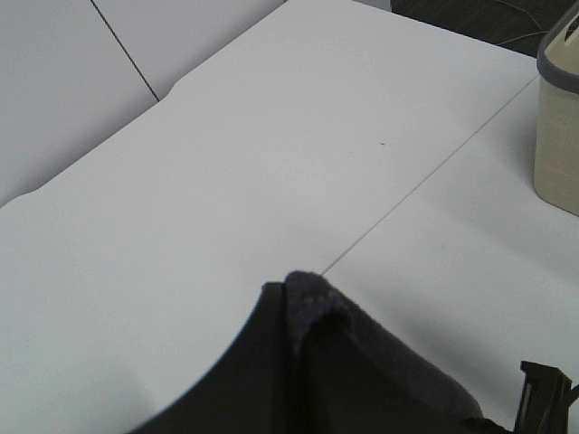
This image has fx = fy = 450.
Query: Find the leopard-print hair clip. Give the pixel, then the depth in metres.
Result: no leopard-print hair clip visible
Query: What depth does the camera see the towel at x=362, y=381 at? (Unit: metres) Number only.
Result: 0.073
